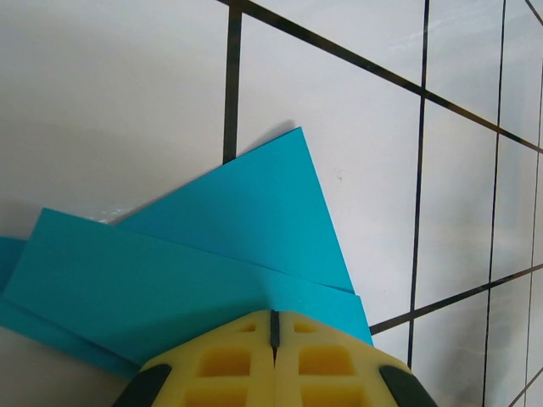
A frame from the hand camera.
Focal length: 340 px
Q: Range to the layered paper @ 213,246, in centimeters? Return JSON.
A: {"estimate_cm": 8.3}
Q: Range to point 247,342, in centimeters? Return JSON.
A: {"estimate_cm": 7.3}
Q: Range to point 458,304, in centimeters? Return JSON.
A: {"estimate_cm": 18.4}
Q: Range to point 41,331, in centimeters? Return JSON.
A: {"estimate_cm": 6.1}
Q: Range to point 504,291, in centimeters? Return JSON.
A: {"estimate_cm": 23.3}
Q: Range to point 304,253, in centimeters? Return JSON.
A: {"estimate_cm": 10.3}
